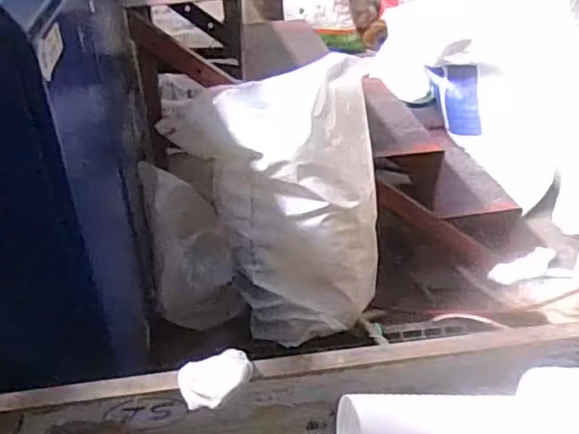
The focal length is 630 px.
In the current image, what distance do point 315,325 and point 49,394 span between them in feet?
2.118

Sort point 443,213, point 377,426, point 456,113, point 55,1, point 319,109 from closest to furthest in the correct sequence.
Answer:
point 377,426 < point 55,1 < point 319,109 < point 443,213 < point 456,113

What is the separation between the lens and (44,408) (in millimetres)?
727

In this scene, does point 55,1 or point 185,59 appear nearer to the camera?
point 55,1

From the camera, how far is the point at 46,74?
27.22 inches

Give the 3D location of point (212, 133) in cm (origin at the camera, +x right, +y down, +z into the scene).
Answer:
(-15.4, -16.6, 126.5)

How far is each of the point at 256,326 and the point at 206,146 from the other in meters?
0.385

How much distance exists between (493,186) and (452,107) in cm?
34.5

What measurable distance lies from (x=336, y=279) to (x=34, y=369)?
2.065 ft

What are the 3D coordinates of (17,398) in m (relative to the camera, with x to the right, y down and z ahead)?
(-0.313, 0.209, 0.707)

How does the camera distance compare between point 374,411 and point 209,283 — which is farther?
point 209,283

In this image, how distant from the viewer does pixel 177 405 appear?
0.752 meters

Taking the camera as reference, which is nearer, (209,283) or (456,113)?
(209,283)

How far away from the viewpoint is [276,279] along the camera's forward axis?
1.256 meters

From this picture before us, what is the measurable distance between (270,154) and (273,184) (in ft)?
0.186

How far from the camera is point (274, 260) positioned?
1.251 metres

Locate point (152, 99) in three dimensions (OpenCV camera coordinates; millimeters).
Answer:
(-349, -298, 1621)

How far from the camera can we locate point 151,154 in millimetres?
1549

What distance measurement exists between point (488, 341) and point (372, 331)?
20.53 inches

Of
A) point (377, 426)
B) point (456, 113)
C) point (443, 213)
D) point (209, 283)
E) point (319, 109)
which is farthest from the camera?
point (456, 113)

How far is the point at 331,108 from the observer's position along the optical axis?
1238 millimetres

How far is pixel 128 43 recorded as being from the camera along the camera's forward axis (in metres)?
1.473

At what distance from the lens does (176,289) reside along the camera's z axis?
131.3cm
